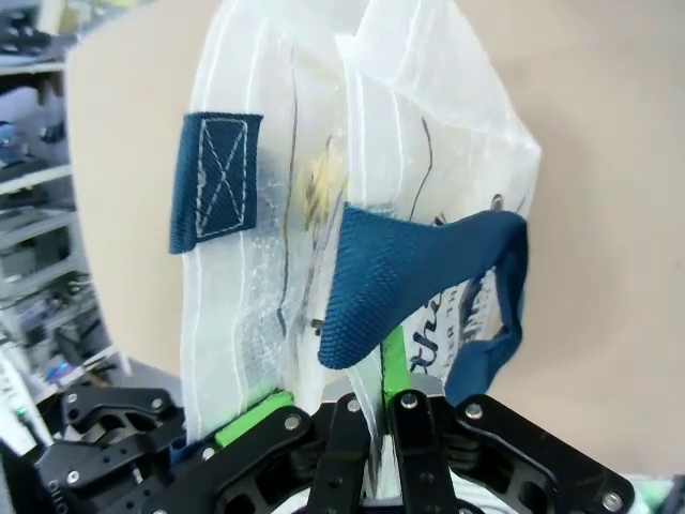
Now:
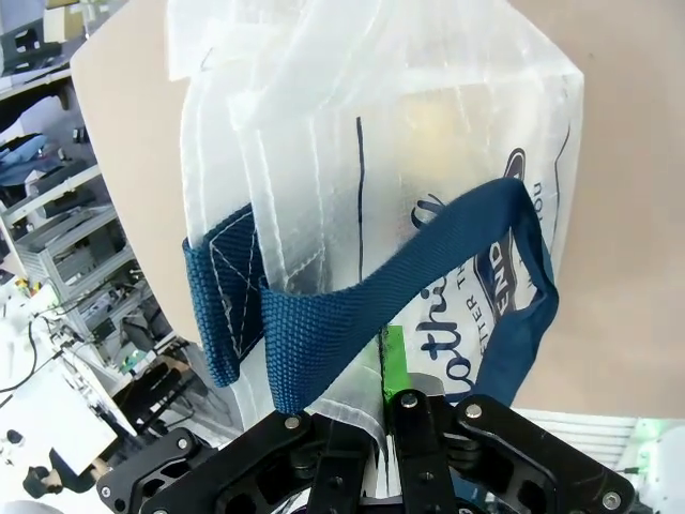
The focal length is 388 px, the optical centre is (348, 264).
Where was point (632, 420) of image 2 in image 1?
hidden
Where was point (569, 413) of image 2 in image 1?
hidden
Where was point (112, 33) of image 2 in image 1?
[117, 35]
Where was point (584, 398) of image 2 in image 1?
hidden
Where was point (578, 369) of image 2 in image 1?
hidden
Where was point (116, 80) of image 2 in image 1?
[109, 82]
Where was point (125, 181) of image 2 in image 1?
[96, 182]
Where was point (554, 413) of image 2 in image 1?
hidden
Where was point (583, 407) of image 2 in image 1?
hidden
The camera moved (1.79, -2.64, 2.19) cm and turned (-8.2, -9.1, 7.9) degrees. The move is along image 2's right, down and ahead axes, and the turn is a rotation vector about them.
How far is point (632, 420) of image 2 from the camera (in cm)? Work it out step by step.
Match in image 1: hidden, so can't triangulate
Depth by eye ≈ 33.2 cm
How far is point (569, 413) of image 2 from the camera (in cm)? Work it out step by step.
Match in image 1: hidden, so can't triangulate
Depth by eye ≈ 36.9 cm
